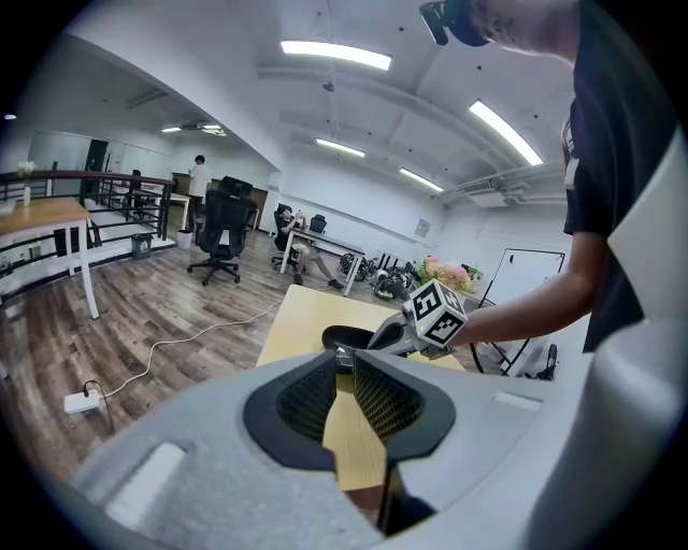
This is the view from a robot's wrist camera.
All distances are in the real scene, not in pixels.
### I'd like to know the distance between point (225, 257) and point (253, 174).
It comes to 4.80 metres.

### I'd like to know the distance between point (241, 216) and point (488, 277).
It comes to 4.58 metres.

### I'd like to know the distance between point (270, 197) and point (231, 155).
It comes to 2.17 metres.

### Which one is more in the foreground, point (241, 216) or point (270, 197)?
Point (241, 216) sits closer.

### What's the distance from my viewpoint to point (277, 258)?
Around 3.09 metres.

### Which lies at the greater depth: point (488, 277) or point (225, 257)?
I think point (488, 277).

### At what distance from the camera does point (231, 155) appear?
Around 4.27 metres.

